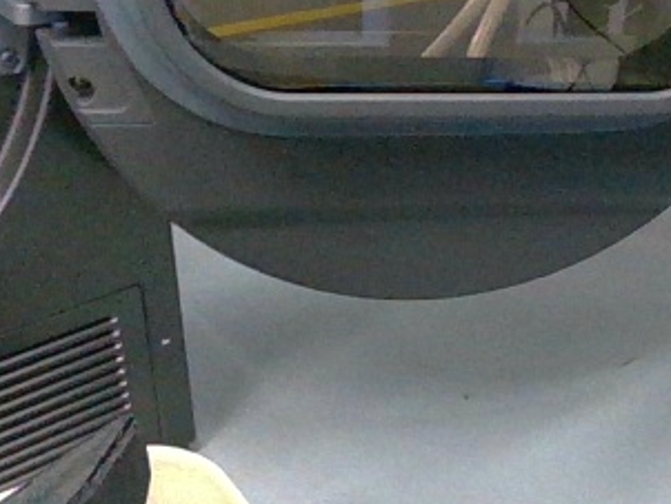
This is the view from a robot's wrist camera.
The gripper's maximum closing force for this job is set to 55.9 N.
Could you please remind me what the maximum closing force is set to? The maximum closing force is set to 55.9 N.
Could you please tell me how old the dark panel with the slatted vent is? Can't tell from the photo.
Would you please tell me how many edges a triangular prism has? Nine edges.
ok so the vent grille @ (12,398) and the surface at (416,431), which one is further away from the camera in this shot surface at (416,431)
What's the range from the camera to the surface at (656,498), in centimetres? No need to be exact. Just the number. 78
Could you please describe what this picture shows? A dark, curved panel with a rounded window sits above a pale grey surface, with a slatted vent at the left and part of a cream-coloured object at the bottom.
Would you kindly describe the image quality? Somewhat grainy and soft.
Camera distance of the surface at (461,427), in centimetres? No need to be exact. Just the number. 87
